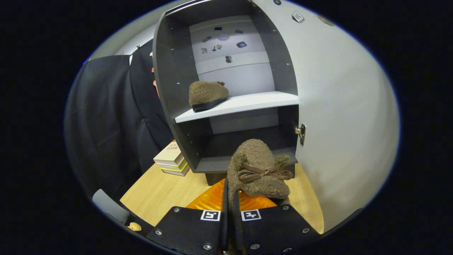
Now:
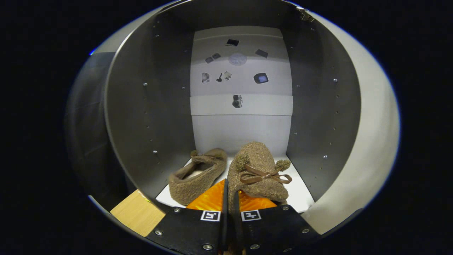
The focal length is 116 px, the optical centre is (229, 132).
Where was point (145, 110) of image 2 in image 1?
[173, 61]
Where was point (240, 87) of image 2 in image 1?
[229, 51]
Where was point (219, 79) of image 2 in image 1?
[214, 49]
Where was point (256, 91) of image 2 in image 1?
[240, 52]
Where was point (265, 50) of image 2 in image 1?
[240, 29]
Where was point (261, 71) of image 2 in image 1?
[240, 41]
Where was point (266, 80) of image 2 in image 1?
[245, 45]
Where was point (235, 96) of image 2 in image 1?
[226, 56]
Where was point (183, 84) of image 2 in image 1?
[190, 55]
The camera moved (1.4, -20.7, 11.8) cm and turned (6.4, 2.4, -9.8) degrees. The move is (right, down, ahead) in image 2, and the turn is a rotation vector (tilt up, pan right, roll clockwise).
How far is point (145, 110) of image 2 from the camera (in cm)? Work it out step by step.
In image 1: (173, 61)
Lens distortion: too large to triangulate
Depth by eye ≈ 17.5 cm
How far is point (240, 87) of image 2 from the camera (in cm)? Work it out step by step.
In image 1: (229, 51)
Lens distortion: too large to triangulate
Depth by eye ≈ 32.8 cm
